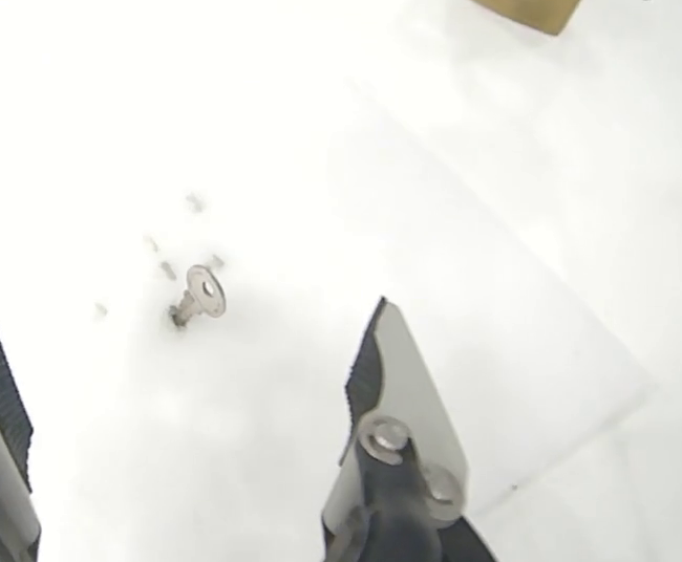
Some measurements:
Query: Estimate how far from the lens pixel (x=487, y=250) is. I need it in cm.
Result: 19.4 cm
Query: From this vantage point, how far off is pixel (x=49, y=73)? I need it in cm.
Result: 21.2 cm
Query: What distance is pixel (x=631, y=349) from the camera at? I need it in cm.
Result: 18.9 cm
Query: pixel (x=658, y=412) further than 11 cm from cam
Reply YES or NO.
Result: YES
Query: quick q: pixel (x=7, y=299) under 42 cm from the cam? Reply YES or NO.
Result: YES
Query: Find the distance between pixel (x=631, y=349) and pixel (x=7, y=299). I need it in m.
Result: 0.233 m
